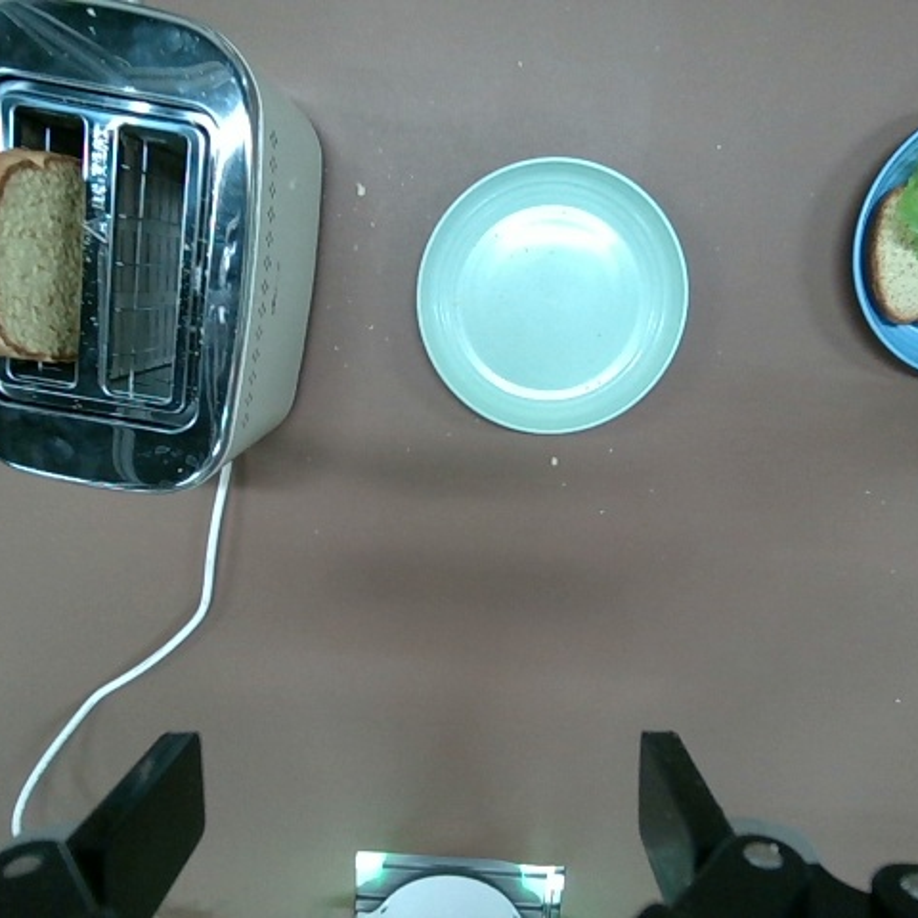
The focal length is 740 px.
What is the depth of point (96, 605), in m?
0.63
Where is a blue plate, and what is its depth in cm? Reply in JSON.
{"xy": [551, 278], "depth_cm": 55.8}
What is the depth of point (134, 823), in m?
0.12
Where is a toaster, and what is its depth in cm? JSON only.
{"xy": [199, 157], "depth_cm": 37.0}
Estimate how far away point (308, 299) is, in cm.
54.1
